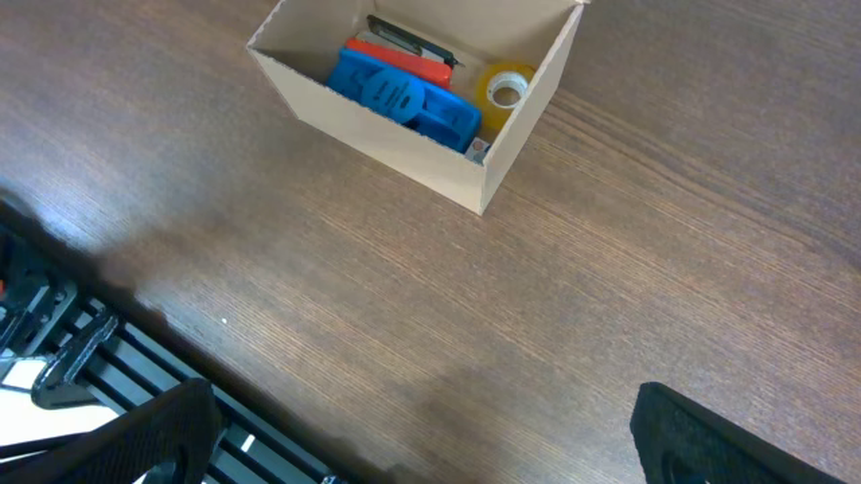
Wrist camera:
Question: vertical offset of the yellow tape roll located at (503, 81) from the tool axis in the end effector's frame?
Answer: 1.6 inches up

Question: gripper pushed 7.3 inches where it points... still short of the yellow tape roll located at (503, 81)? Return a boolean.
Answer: true

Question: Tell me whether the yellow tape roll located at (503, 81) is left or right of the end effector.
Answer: right

